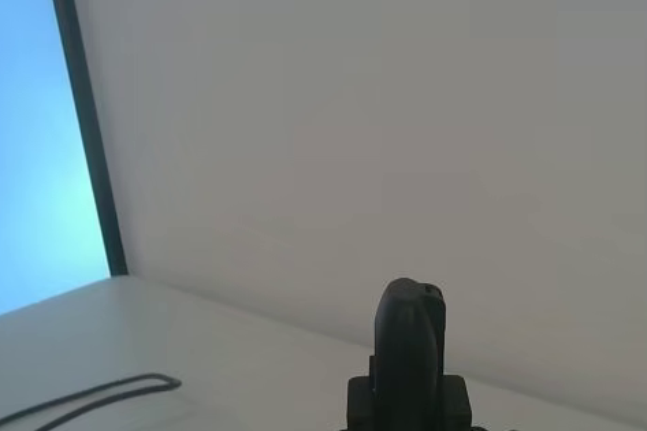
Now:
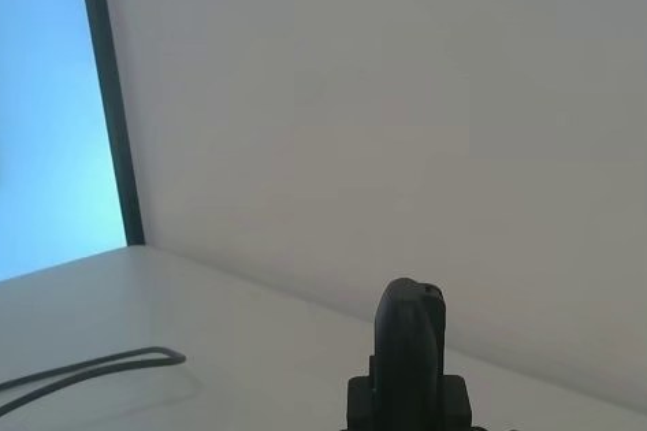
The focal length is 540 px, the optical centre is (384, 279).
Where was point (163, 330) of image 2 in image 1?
[155, 357]
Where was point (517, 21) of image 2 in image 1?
[456, 79]
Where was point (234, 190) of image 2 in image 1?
[213, 223]
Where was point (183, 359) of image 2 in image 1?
[179, 384]
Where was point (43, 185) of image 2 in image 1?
[21, 218]
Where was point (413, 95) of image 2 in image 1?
[371, 140]
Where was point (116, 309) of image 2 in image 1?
[110, 340]
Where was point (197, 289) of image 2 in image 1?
[183, 316]
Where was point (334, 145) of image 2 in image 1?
[303, 183]
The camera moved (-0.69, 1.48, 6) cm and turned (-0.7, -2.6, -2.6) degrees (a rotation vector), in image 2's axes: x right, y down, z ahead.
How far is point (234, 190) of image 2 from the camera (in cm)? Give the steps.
In image 1: (213, 223)
Lens distortion: small
Corrected for the turn = (213, 223) rotated by (0.7, 2.6, 2.6) degrees = (242, 210)
Parallax in y = 210 - 190 = 20 px
Pixels from centre = 210 - 279 = -69 px
Depth = (focal length × move down - pixels from centre × move ahead) / parallax = (540 × 1.48 - (-69) × 6) / 20 = (799.2 - (-414)) / 20 = 1213.2 / 20 = 60.7 cm
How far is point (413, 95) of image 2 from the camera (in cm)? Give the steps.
In image 1: (371, 140)
Lens distortion: small
Corrected for the turn = (371, 140) rotated by (0.7, 2.6, 2.6) degrees = (402, 133)
Parallax in y = 133 - 95 = 38 px
Pixels from centre = 133 - 279 = -146 px
Depth = (focal length × move down - pixels from centre × move ahead) / parallax = (540 × 1.48 - (-146) × 6) / 38 = (799.2 - (-876)) / 38 = 1675.2 / 38 = 44.1 cm
